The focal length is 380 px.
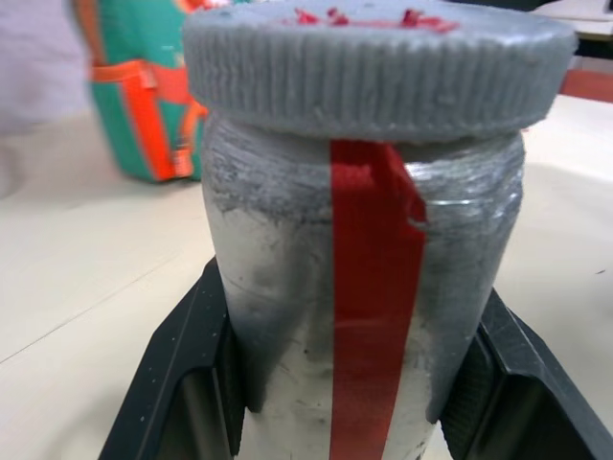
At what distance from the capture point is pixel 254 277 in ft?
0.184

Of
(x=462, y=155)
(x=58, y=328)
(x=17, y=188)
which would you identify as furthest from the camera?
(x=17, y=188)

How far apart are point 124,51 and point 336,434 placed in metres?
0.306

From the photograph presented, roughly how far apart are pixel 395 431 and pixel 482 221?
4.0 centimetres

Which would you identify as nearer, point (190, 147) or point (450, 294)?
point (450, 294)

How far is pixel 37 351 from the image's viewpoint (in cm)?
21.6

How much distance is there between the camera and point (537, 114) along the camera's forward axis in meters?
0.053

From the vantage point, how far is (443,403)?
0.068 m

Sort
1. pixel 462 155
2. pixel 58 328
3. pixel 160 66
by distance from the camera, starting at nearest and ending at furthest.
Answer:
pixel 462 155
pixel 58 328
pixel 160 66

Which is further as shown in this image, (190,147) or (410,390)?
(190,147)

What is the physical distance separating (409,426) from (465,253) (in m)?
0.035

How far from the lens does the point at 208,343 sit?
61mm

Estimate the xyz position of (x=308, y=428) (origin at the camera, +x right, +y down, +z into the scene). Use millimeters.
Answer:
(0, 35, 66)

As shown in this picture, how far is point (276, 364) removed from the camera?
6.1cm

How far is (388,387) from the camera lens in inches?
2.36

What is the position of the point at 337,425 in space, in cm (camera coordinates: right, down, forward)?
(0.5, 3.3, 6.5)

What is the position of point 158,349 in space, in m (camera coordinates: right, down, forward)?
(-0.024, 0.019, 0.061)

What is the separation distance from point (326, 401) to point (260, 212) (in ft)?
0.108

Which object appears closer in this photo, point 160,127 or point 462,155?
point 462,155

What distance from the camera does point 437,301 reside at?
54mm

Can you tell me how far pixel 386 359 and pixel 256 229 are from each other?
0.028 metres

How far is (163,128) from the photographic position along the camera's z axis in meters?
0.315

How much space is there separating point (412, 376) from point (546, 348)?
0.022 meters
